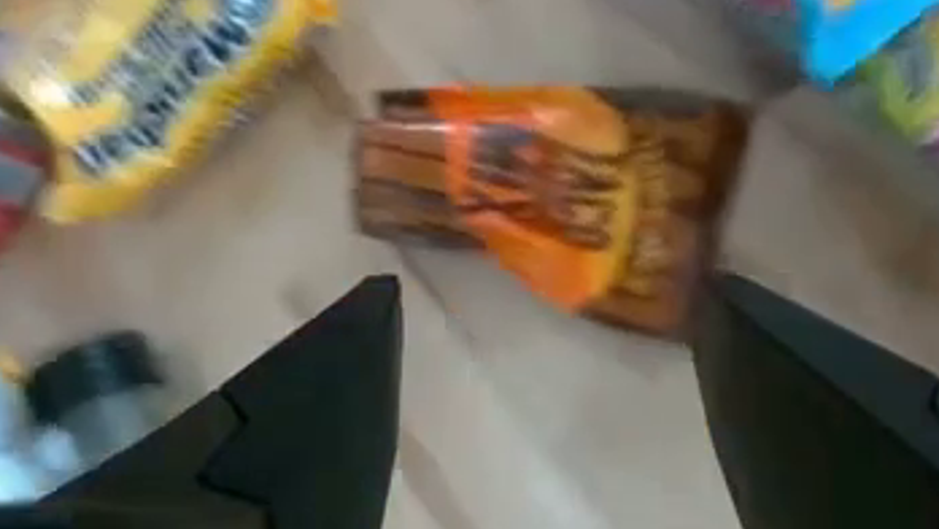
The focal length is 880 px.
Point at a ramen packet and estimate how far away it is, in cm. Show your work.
Location: (570, 179)
Opposite edges: (357, 141), (718, 224)
Size in pixels = √((718 − 357)² + (224 − 141)²) = 370 px
True size ≈ 11.4 cm
Depth = focal length × true size / size in pixels = 880 × 11.4 / 370 = 27.1 cm
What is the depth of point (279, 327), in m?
0.31
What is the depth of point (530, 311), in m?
0.28
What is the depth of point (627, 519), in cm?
26.5
